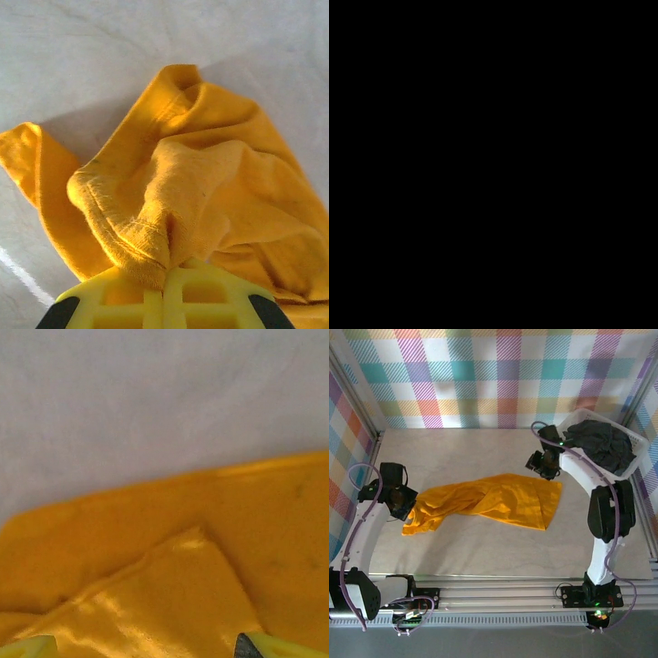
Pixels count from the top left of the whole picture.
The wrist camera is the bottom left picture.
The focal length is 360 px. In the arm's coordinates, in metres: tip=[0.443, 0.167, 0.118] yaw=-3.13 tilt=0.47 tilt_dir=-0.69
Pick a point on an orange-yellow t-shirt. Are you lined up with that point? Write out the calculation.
Orange-yellow t-shirt: pixel (263, 545)
Where the gripper would land: (215, 556)
Offset right in the picture ≈ 0.023 m
Offset up in the picture ≈ 0.008 m
Picture right, in the arm's axes = (cos(yaw), sin(yaw)) = (cos(-3.13), sin(-3.13)) = (-1.000, -0.012)
Picture up, in the arm's axes = (-sin(yaw), cos(yaw)) = (0.012, -1.000)
Move = offset right × picture right + offset up × picture up = 0.023 × (-1.000, -0.012) + 0.008 × (0.012, -1.000) = (-0.023, -0.008) m
New position = tip + move = (0.443, 0.167) + (-0.023, -0.008) = (0.420, 0.159) m
Distance to move = √((-0.023)² + (-0.008)²) = 0.024 m
Lined up (within 0.02 m)? 0.024 ≥ 0.02, so no
